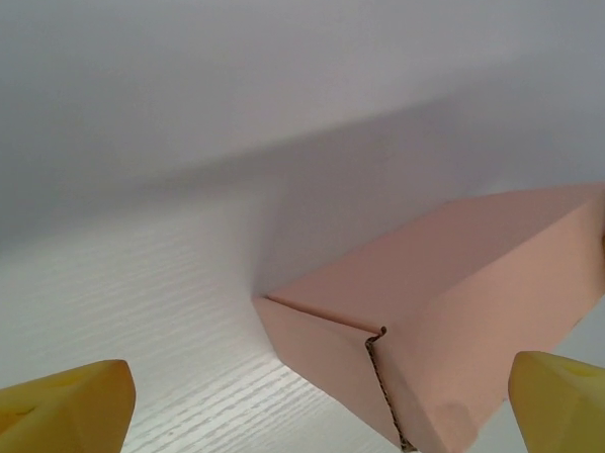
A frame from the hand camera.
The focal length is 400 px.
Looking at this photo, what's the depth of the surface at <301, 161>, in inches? 8.5
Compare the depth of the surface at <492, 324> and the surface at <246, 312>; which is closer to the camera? surface at <492, 324>
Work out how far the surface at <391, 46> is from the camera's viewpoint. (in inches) 9.7
